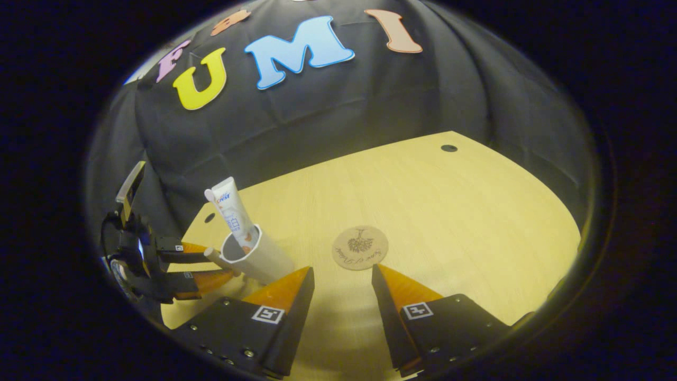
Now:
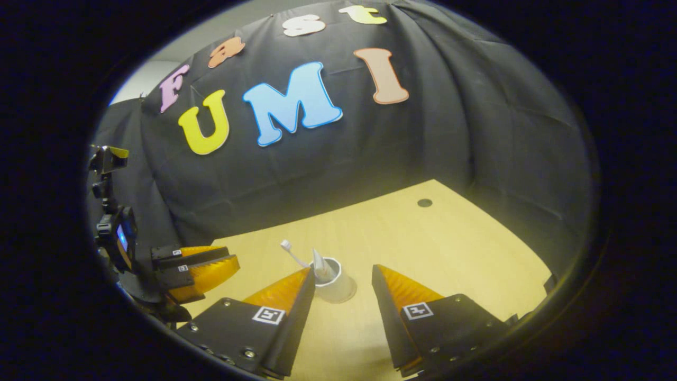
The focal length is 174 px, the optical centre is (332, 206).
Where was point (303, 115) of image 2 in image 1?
[310, 56]
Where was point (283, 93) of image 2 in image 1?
[289, 40]
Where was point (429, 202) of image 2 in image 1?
[454, 148]
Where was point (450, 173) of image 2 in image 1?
[468, 127]
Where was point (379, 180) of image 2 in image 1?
[395, 126]
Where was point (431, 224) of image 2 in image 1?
[462, 167]
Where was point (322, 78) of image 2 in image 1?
[332, 27]
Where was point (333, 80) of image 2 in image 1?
[343, 29]
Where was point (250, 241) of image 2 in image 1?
[244, 198]
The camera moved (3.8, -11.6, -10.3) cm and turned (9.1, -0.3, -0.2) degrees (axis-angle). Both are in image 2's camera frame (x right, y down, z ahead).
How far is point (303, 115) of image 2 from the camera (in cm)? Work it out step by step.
In image 1: (310, 56)
Lens distortion: too large to triangulate
Depth by eye ≈ 54.4 cm
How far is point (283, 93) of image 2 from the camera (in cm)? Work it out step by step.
In image 1: (289, 40)
Lens distortion: too large to triangulate
Depth by eye ≈ 49.3 cm
